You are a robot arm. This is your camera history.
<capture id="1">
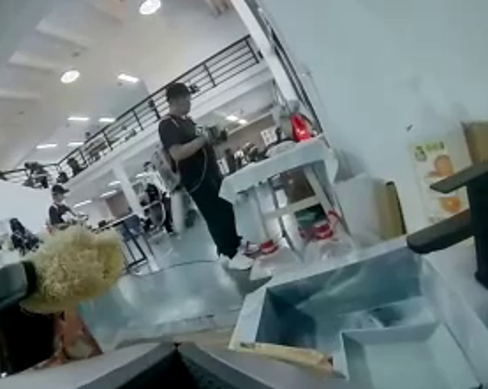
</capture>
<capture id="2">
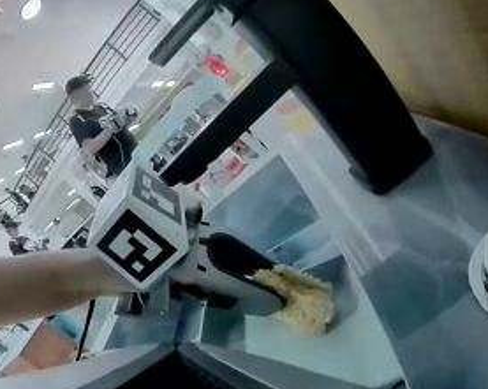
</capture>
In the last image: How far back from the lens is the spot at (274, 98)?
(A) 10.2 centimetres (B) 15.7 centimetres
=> (B) 15.7 centimetres
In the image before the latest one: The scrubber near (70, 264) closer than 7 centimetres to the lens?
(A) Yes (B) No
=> (B) No
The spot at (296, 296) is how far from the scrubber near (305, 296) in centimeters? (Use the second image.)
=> 0.9 centimetres
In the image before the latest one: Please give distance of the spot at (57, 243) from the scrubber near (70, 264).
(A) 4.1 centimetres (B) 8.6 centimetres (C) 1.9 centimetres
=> (C) 1.9 centimetres
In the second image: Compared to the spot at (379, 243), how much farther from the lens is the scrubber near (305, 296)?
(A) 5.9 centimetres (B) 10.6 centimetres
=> (B) 10.6 centimetres
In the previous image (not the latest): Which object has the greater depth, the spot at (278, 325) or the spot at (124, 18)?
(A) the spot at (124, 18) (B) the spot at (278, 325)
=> (A) the spot at (124, 18)
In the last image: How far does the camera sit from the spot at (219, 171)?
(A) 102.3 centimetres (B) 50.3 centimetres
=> (A) 102.3 centimetres
